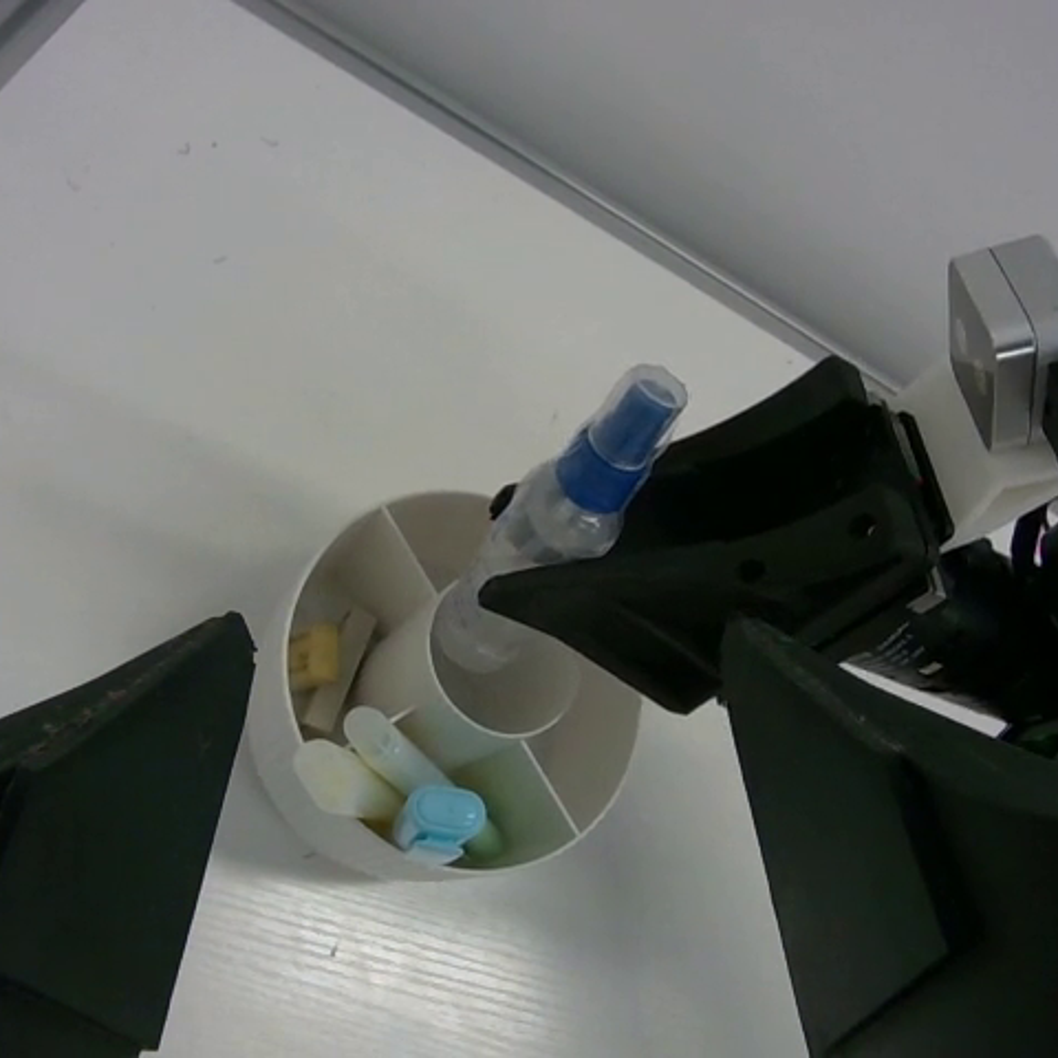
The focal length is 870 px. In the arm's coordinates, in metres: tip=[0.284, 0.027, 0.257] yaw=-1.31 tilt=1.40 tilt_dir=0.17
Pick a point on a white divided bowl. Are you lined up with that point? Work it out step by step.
White divided bowl: at (554, 781)
Going straight down, the gripper lands at: (211, 850)
Gap right in the image ≈ 0.121 m
Gap up in the image ≈ 0.027 m
Image right, in the arm's axes = (cos(yaw), sin(yaw)) = (cos(-1.31), sin(-1.31)) = (0.258, -0.966)
Image up, in the arm's axes = (-sin(yaw), cos(yaw)) = (0.966, 0.258)
Move = gap right × image right + gap up × image up = 0.121 × (0.258, -0.966) + 0.027 × (0.966, 0.258) = (0.057, -0.110) m
New position = tip + move = (0.284, 0.027) + (0.057, -0.110) = (0.341, -0.083) m
Distance to move = √(0.057² + (-0.110)²) = 0.124 m
Lined up (within 0.02 m)? 0.124 ≥ 0.02, so no
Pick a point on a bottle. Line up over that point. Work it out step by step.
Bottle: at (565, 508)
Going straight down, the gripper lands at: (211, 850)
Gap right in the image ≈ 0.055 m
Gap up in the image ≈ 0.072 m
Image right, in the arm's axes = (cos(yaw), sin(yaw)) = (cos(-1.31), sin(-1.31)) = (0.258, -0.966)
Image up, in the arm's axes = (-sin(yaw), cos(yaw)) = (0.966, 0.258)
Move = gap right × image right + gap up × image up = 0.055 × (0.258, -0.966) + 0.072 × (0.966, 0.258) = (0.084, -0.035) m
New position = tip + move = (0.284, 0.027) + (0.084, -0.035) = (0.368, -0.008) m
Distance to move = √(0.084² + (-0.035)²) = 0.091 m
Lined up to begin with (within 0.02 m)? 0.091 ≥ 0.02, so no
